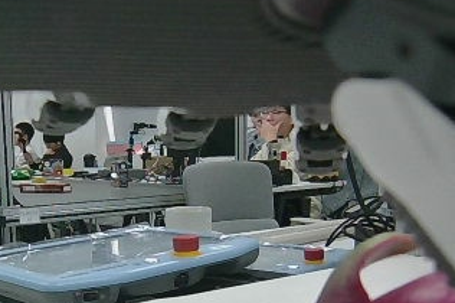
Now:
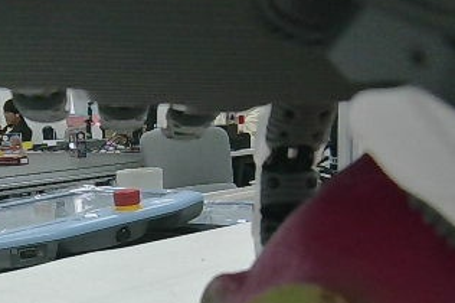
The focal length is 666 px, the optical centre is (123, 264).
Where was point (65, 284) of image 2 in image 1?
out of view
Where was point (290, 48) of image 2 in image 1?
on the gripper
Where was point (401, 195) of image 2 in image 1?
on the gripper
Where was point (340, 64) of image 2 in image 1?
on the gripper
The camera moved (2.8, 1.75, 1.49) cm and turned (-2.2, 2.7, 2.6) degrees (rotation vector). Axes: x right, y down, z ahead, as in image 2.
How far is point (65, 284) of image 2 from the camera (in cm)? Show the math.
Same point in image 1: out of view, so can't triangulate
Depth by eye ≈ 47.1 cm
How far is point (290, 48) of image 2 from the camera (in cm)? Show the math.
Same point in image 1: it moves with the camera, so can't triangulate
Depth by eye ≈ 8.2 cm
